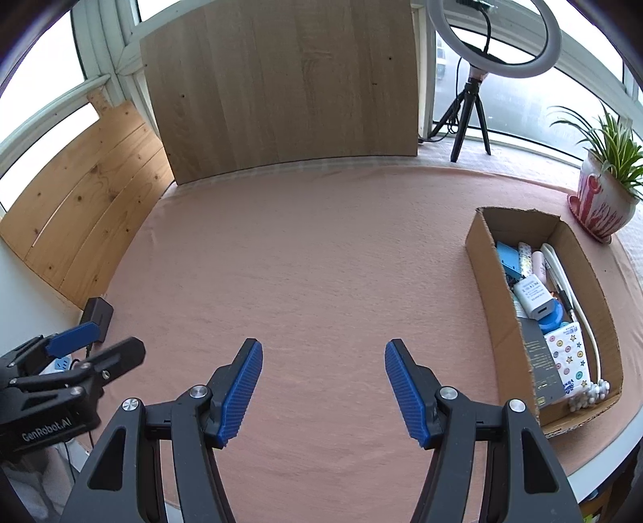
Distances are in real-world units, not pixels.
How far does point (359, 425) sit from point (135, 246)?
0.474 meters

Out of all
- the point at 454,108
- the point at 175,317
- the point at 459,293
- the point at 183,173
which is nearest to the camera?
the point at 459,293

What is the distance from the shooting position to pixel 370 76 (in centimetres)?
32.1

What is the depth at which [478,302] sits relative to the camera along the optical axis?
0.776 ft

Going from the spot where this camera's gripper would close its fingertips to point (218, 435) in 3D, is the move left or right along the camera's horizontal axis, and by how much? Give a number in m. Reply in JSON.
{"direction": "left", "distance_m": 0.032}

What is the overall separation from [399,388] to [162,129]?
0.595 m

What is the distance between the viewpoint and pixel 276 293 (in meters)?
0.276

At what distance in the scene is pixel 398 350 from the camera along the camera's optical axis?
98 millimetres

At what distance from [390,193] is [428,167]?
0.114 metres

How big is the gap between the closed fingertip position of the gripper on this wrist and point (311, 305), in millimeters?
133

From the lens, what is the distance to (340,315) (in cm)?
25.2

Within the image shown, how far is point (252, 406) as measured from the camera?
0.675ft

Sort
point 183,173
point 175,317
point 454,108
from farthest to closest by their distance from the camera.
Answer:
1. point 183,173
2. point 454,108
3. point 175,317

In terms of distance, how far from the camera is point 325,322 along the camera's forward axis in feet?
0.817

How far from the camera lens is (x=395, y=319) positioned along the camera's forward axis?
0.789ft

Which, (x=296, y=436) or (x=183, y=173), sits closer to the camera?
(x=296, y=436)

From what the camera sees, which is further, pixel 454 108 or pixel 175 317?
pixel 454 108

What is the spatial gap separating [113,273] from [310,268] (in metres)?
0.378

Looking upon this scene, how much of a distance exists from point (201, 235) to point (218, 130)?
0.755 feet

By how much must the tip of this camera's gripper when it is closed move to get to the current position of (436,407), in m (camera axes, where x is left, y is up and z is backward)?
(-0.036, -0.006, 0.063)

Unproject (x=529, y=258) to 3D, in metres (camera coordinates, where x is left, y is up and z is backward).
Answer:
(-0.267, 0.025, -0.238)

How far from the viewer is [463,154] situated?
1.405ft

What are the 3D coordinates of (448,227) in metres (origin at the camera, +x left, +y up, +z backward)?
(-0.171, 0.069, -0.304)

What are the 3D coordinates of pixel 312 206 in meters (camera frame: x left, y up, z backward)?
(0.015, 0.105, -0.356)

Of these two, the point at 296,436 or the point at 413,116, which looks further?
the point at 413,116

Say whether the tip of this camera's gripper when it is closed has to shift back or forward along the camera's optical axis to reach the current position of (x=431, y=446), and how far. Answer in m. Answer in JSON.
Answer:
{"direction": "back", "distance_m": 0.071}

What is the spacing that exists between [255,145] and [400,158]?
0.283m
